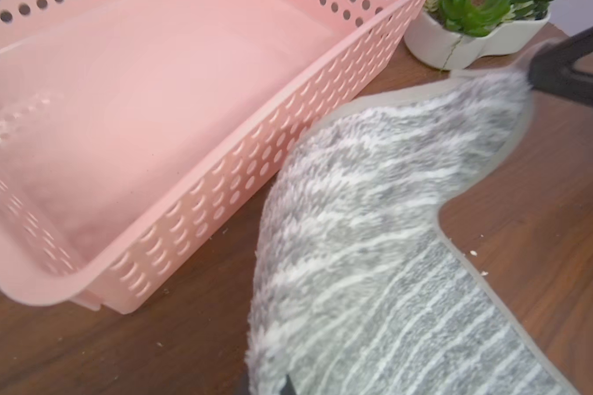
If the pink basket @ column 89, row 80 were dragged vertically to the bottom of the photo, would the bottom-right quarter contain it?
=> No
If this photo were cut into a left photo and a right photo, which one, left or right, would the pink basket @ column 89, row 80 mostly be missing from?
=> Right
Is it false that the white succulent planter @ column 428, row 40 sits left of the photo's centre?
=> Yes
